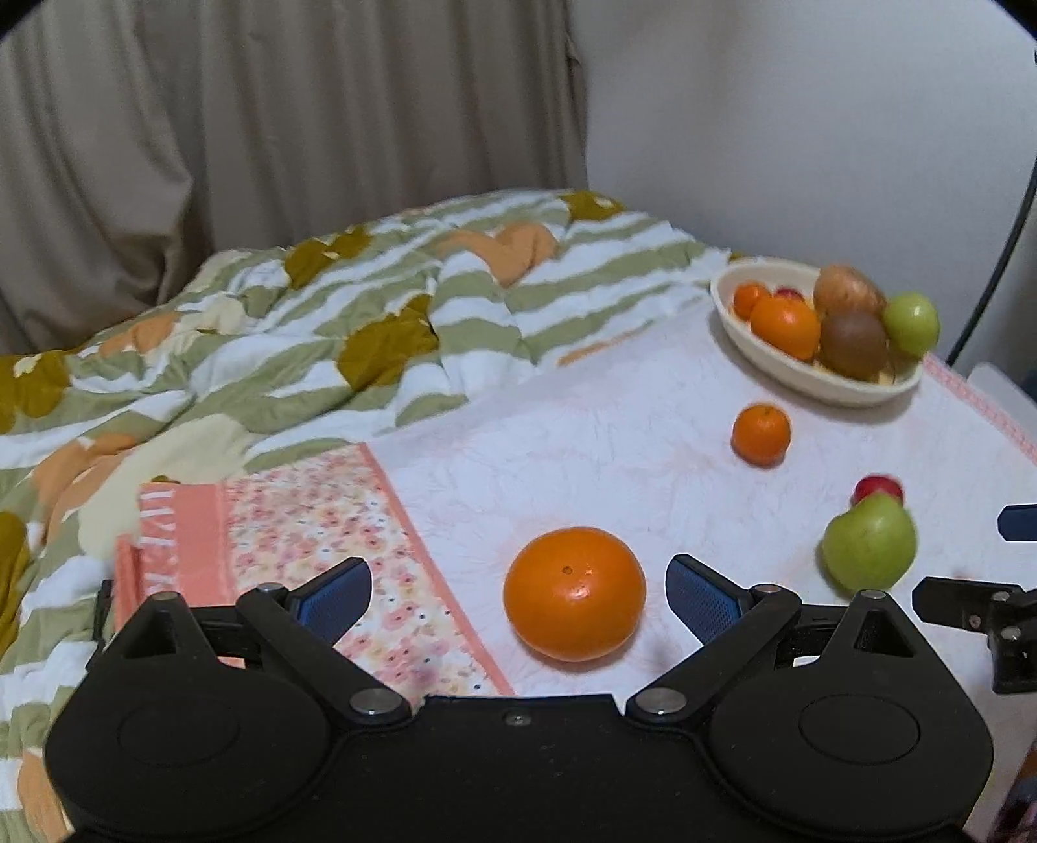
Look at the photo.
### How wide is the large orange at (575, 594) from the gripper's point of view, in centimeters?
Close to 5.9 cm.

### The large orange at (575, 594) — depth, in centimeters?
18.0 cm from the camera.

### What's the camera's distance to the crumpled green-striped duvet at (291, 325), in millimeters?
That's 766 mm.

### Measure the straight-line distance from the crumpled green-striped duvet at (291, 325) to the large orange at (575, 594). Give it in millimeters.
Around 775 mm, point to point.

